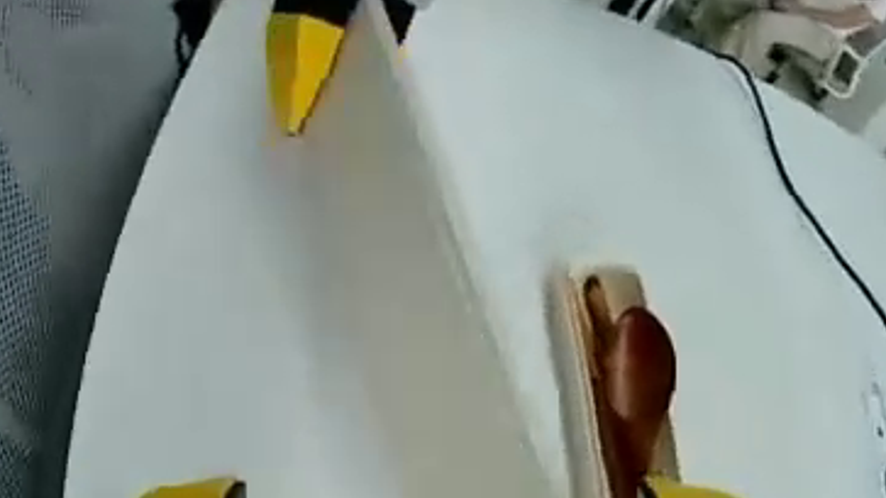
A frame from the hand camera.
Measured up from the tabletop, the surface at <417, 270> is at ten centimetres.
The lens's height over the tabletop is twenty-three centimetres.
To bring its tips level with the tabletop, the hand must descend ten centimetres.
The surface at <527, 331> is zero centimetres above the tabletop.
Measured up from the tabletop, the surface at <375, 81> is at eleven centimetres.
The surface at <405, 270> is nine centimetres above the tabletop.
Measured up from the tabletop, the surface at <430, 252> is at ten centimetres.
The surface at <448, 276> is eleven centimetres above the tabletop.
